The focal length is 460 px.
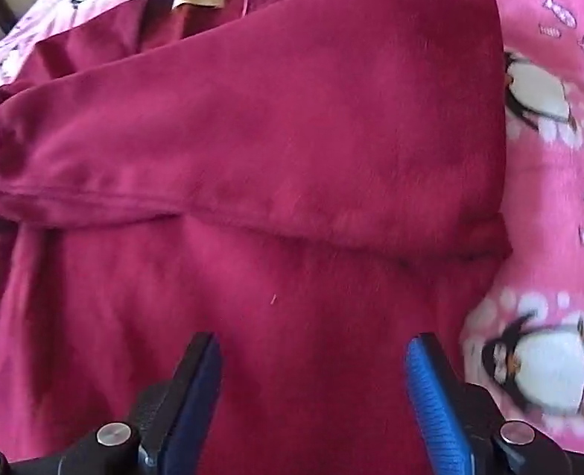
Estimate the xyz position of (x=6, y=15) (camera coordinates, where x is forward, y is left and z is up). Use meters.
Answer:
(1.477, 1.198, 0.912)

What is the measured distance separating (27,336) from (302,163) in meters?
0.195

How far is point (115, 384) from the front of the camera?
0.732ft

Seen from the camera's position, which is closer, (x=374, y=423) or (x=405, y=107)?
(x=374, y=423)

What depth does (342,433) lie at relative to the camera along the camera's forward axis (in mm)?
180

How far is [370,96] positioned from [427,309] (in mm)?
102

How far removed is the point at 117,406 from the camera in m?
0.216

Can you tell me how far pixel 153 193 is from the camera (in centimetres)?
26.6

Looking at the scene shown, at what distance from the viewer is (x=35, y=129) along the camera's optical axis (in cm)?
31.3

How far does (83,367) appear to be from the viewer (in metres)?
0.234

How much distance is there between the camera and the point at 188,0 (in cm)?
29.6

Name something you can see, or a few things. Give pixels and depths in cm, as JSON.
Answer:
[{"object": "soft fleece garment", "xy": [288, 162], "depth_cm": 23.3}]

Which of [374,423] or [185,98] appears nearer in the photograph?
[374,423]

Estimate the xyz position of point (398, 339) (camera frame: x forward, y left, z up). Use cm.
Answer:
(18.8, -4.5, -4.4)

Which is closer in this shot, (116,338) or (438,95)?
(438,95)

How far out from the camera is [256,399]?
19.9cm

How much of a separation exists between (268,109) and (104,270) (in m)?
0.139

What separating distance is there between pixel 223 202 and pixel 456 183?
4.74 inches
